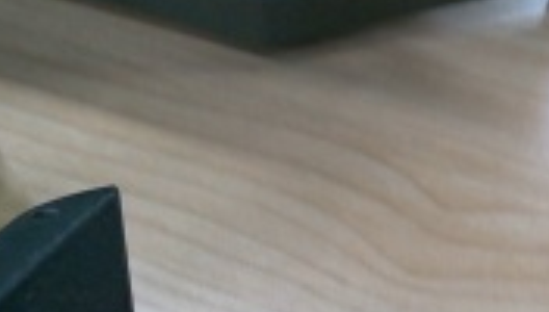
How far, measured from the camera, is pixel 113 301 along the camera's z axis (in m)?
0.091

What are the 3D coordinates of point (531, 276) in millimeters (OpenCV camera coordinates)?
(67, 31, 169)

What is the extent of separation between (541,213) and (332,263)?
62 millimetres

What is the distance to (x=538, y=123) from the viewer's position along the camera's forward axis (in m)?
0.209

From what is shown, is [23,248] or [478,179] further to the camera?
[478,179]

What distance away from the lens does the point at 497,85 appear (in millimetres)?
222

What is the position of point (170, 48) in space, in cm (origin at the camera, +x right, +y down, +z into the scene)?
(-3.4, -3.6, 23.7)

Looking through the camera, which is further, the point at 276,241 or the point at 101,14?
the point at 101,14

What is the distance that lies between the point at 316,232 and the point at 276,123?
45 mm

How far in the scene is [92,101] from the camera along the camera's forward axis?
0.221 meters

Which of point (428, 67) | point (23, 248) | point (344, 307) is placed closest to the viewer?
point (23, 248)

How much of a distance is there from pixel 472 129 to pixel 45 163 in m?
0.127

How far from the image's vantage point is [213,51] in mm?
235

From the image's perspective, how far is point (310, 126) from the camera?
21.1 cm

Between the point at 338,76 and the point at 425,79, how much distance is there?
0.096 ft

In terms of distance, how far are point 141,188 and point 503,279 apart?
10.1 centimetres

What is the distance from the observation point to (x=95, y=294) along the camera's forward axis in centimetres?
8.6

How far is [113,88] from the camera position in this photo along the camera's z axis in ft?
0.737

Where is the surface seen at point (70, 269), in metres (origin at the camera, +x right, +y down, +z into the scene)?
(-0.023, 0.013, 0.080)

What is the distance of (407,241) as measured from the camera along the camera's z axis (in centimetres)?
17.9

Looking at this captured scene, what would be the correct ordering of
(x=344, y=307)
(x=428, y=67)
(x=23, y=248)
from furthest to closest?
(x=428, y=67) > (x=344, y=307) > (x=23, y=248)

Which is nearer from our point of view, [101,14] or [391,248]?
[391,248]
